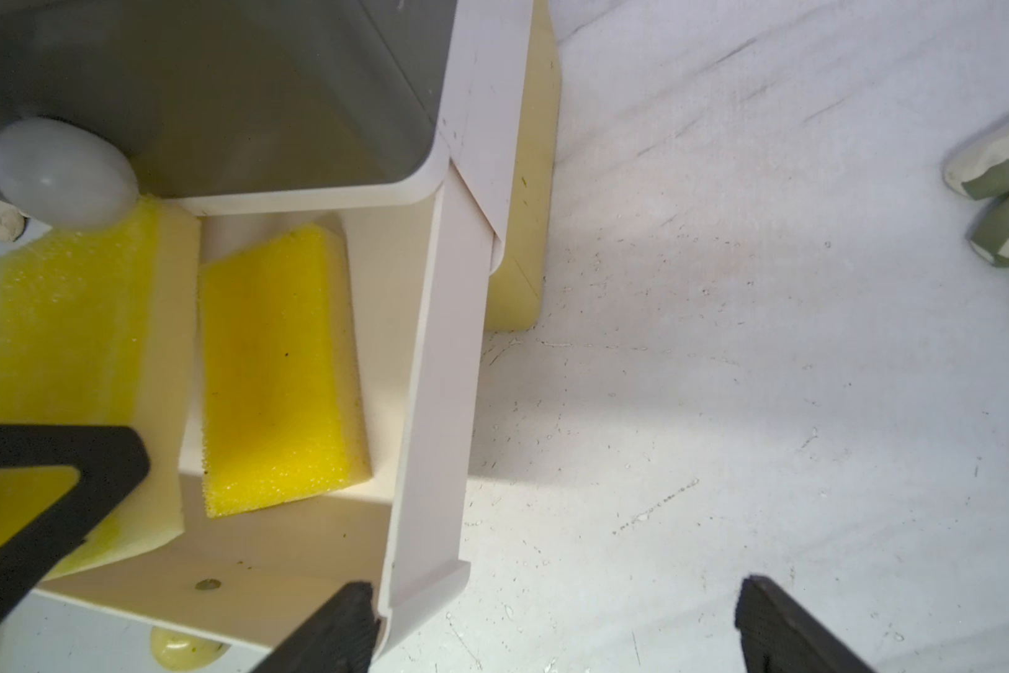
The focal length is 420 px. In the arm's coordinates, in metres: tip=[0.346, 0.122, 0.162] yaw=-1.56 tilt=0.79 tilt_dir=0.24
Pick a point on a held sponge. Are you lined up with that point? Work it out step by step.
Held sponge: pixel (61, 342)
Where the gripper would land if lowered vertically: (611, 543)
Offset right in the image ≈ -0.151 m
Offset up in the image ≈ 0.063 m
Image right, in the arm's axes = (cos(yaw), sin(yaw)) = (cos(-1.56), sin(-1.56)) = (0.011, -1.000)
Image up, in the arm's axes = (-sin(yaw), cos(yaw)) = (1.000, 0.011)
Move = offset right × image right + offset up × image up = -0.151 × (0.011, -1.000) + 0.063 × (1.000, 0.011) = (0.061, 0.152) m
Goal = tip + move = (0.346, 0.122) + (0.061, 0.152) = (0.407, 0.274) m
Length of the move = √(0.061² + 0.152²) = 0.164 m
Lined up (within 0.02 m)? 0.164 ≥ 0.02, so no
